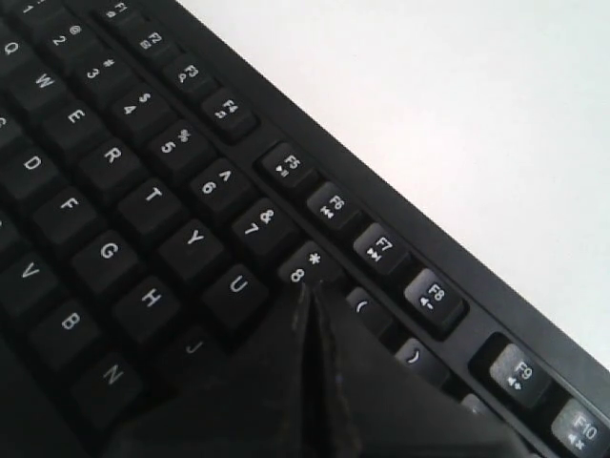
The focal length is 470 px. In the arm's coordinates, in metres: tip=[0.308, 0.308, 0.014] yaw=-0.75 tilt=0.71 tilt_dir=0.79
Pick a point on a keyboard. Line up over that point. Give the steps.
Keyboard: pixel (170, 190)
Where the gripper would land: (309, 344)
Error right in the picture ≈ -0.042 m
Error up in the picture ≈ 0.044 m
Picture right, in the arm's axes = (cos(yaw), sin(yaw)) = (cos(-0.75), sin(-0.75)) = (0.732, -0.682)
Picture up, in the arm's axes = (-sin(yaw), cos(yaw)) = (0.682, 0.732)
Move = error right × picture right + error up × picture up = -0.042 × (0.732, -0.682) + 0.044 × (0.682, 0.732) = (-0.001, 0.061) m
Goal = tip + move = (0.308, 0.308) + (-0.001, 0.061) = (0.307, 0.369) m
Distance to move = √((-0.001)² + 0.061²) = 0.061 m
Already lined up (within 0.02 m)? 0.061 ≥ 0.02, so no
